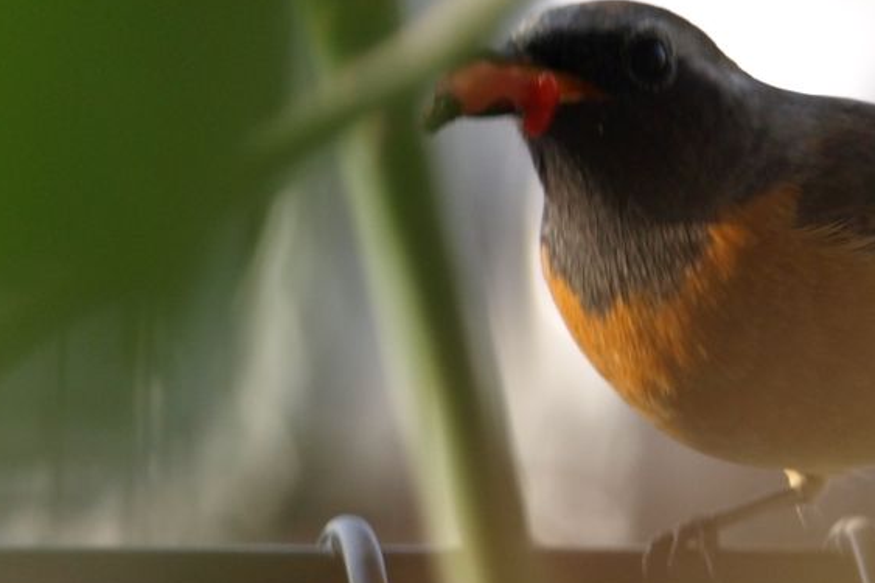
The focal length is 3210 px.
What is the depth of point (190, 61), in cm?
29.3
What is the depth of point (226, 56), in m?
0.294
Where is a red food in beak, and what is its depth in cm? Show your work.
Pixel: (505, 94)
Edge pixels: (432, 97), (599, 92)
Size in pixels = √((599 - 432)² + (97 - 92)²) = 167 px
True size ≈ 2.6 cm
Depth = focal length · true size / size in pixels = 3210 · 2.6 / 167 = 50.0 cm
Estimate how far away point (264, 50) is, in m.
0.295
